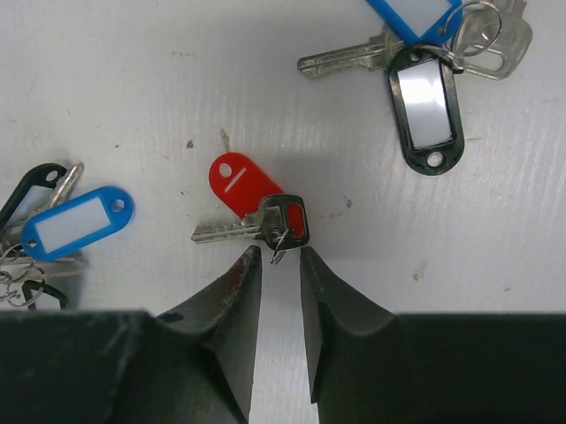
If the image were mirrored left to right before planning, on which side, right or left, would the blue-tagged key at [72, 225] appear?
right
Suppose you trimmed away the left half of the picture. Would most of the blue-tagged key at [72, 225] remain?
no
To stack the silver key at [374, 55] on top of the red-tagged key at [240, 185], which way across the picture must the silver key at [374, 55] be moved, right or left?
left
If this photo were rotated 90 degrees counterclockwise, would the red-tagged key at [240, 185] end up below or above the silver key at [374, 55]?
below
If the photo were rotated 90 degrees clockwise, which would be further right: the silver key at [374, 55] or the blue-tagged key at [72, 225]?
the silver key
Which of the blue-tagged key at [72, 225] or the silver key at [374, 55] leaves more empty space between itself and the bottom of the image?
the silver key
